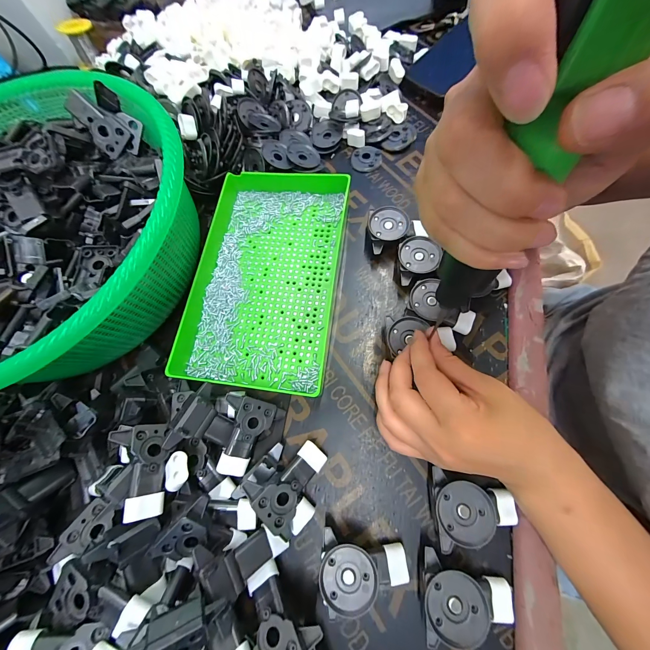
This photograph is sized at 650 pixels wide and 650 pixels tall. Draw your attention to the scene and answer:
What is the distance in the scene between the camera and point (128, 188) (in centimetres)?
27.4

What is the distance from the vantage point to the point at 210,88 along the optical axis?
1.191 ft

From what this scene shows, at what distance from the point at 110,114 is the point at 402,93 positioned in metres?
0.365

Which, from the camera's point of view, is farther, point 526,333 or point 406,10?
point 406,10

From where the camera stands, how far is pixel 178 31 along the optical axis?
42.5 centimetres

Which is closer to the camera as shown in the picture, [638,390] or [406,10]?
[638,390]

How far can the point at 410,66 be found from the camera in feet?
1.279

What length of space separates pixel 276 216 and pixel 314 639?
0.377 meters

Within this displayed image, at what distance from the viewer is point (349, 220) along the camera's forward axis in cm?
33.3

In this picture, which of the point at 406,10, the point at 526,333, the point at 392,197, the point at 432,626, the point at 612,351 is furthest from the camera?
the point at 406,10

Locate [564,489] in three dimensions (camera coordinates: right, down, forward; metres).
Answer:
(0.159, 0.110, 0.182)

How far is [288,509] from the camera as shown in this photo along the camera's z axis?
0.215 metres

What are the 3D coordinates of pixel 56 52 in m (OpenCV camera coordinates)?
(-0.461, -0.469, 0.471)

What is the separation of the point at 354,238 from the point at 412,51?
1.074 feet

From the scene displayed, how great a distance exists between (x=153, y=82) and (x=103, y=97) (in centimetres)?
9.6

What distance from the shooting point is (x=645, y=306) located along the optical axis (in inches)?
7.89

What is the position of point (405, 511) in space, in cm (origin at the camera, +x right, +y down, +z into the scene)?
(6.9, 16.0, 23.5)

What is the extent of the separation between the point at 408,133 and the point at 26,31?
2.141 ft

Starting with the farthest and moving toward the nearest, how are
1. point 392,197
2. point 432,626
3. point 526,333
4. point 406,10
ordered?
point 406,10 → point 392,197 → point 526,333 → point 432,626

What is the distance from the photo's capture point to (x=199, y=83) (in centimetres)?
35.3

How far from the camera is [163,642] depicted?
0.162 m

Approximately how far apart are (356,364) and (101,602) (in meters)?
0.259
